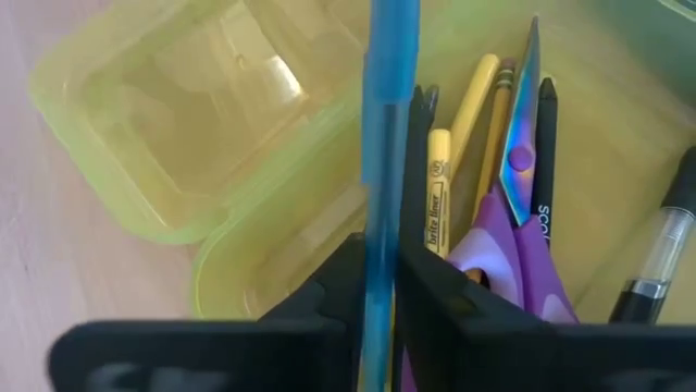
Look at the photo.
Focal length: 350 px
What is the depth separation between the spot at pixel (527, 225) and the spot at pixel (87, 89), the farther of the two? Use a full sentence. Seen from the camera, the spot at pixel (87, 89) lies further off than the spot at pixel (527, 225) by about 0.060 metres.
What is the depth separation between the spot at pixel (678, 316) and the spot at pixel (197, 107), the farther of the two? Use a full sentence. Seen from the camera, the spot at pixel (197, 107) lies further off than the spot at pixel (678, 316) by about 0.038 metres.
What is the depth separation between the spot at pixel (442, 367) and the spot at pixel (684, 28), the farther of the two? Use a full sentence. Seen from the camera, the spot at pixel (684, 28) lies further off than the spot at pixel (442, 367) by about 0.074 metres.
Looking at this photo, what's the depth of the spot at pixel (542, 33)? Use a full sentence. From where the picture was taken, the spot at pixel (542, 33) is about 0.177 metres away.
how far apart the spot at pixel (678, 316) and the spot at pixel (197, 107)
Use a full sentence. The Euclidean distance from the spot at pixel (678, 316) to the spot at pixel (197, 107) measures 0.227 metres.
